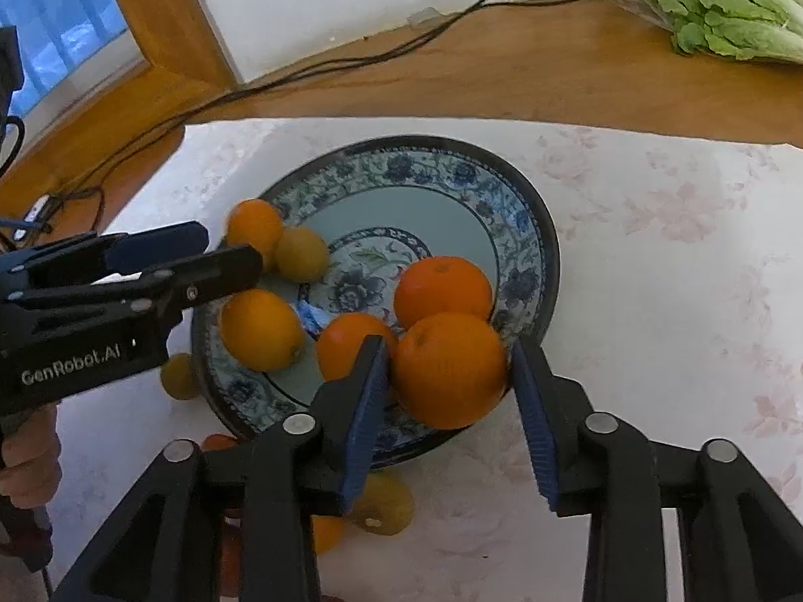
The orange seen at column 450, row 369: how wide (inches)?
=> 1.3 inches.
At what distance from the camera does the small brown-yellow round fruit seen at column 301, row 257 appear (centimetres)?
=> 18.0 centimetres.
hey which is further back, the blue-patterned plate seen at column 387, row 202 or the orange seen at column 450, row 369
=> The blue-patterned plate.
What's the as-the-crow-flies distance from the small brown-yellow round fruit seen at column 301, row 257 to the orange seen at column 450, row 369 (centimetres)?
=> 10.5 centimetres.
